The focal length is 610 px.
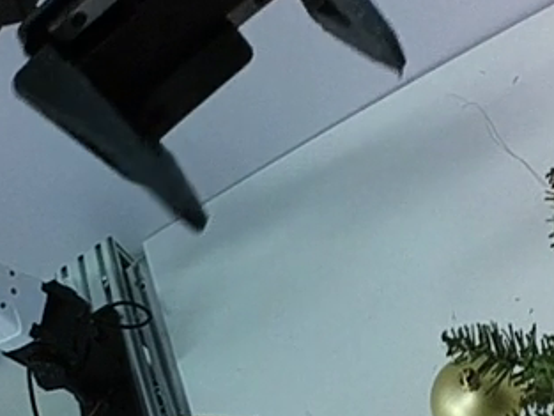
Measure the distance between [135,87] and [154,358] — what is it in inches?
18.81

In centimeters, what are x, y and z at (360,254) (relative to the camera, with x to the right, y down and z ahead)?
(8.6, 4.7, 62.7)

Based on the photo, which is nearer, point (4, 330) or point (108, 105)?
point (108, 105)

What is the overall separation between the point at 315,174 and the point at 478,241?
225 mm

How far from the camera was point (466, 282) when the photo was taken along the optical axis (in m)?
0.556

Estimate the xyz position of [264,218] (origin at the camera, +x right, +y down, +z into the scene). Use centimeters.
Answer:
(-1.5, 1.3, 71.7)

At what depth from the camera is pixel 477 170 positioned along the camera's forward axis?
635 millimetres

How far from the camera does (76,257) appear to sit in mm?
769

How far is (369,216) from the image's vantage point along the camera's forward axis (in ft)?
2.146

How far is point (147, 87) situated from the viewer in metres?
0.222

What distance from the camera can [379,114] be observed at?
0.750 m

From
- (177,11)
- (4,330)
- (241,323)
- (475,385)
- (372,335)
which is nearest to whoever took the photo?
(177,11)

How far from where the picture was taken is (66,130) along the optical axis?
178 millimetres

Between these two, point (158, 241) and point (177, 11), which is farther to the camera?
point (158, 241)

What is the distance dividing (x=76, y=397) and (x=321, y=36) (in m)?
0.489

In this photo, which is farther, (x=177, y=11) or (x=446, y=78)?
(x=446, y=78)

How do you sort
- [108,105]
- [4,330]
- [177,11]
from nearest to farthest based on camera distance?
[108,105] → [177,11] → [4,330]

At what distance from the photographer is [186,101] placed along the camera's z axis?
227mm

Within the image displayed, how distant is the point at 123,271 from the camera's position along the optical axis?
0.746m

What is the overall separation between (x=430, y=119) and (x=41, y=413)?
581mm

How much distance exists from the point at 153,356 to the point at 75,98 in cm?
51.1

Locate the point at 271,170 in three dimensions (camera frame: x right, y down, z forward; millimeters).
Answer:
(-7, -47, 764)
